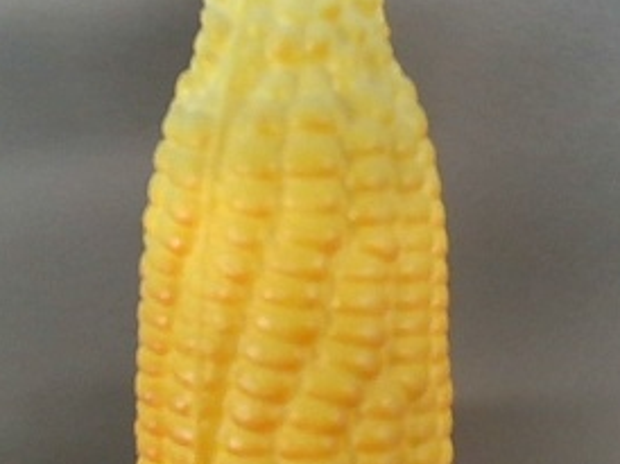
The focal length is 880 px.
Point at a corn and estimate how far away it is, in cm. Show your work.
Position in the image: (293, 426)
Edge pixels: (139, 322), (446, 322)
Apparent size = 446 - 139 = 307 px
Actual size: about 4.0 cm
Depth = focal length * actual size / apparent size = 880 * 4.0 / 307 = 11.5 cm
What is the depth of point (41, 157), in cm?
19.0
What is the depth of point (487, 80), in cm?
17.4
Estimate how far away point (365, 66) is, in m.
0.108
